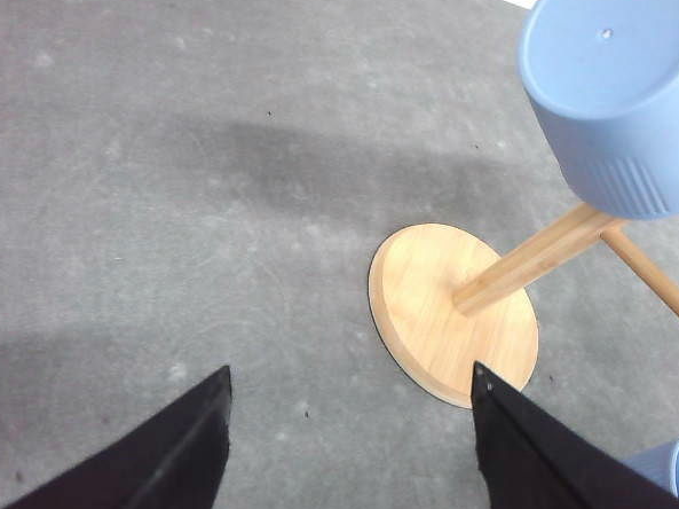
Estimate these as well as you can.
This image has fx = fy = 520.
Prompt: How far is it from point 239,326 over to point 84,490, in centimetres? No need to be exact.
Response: Measured in 3D, the distance from point 239,326 to point 84,490 is 25 centimetres.

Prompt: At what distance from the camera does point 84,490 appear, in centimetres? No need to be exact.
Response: The distance from the camera to point 84,490 is 8 centimetres.

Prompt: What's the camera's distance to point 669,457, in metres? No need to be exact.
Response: The distance from the camera to point 669,457 is 0.28 metres.

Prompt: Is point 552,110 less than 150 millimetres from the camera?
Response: No

